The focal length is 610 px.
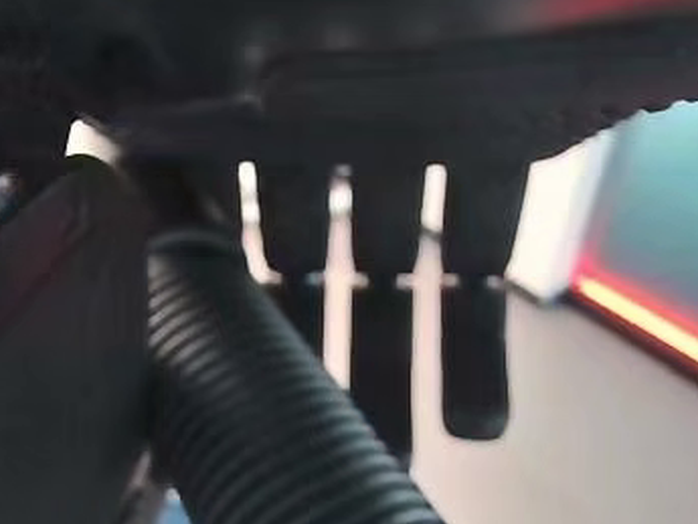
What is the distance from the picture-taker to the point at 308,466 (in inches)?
2.47

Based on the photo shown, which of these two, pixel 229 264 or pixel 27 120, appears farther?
pixel 229 264

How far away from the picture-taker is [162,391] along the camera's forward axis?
7.1 centimetres

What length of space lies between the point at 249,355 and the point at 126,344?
1.4 centimetres

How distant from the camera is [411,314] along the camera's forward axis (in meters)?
0.124

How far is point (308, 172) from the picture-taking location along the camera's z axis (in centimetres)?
10.6

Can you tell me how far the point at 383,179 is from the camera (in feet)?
0.355

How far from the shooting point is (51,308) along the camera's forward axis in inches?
2.31

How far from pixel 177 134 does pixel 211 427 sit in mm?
33

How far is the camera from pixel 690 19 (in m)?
0.060

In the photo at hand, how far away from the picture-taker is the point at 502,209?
0.115 m

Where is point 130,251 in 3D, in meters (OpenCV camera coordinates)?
(-0.024, -0.001, 0.066)

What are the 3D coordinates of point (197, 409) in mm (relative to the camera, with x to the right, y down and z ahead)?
(-18, 17, 69)

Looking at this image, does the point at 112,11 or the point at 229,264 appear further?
the point at 229,264

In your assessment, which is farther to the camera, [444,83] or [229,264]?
[229,264]

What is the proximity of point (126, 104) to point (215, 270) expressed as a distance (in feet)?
0.085

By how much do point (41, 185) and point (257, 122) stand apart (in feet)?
0.076

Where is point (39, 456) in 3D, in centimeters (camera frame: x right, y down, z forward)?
(-3.3, 2.0, 6.0)

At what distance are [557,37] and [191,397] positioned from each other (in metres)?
0.052

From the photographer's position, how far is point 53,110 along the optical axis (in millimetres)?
61
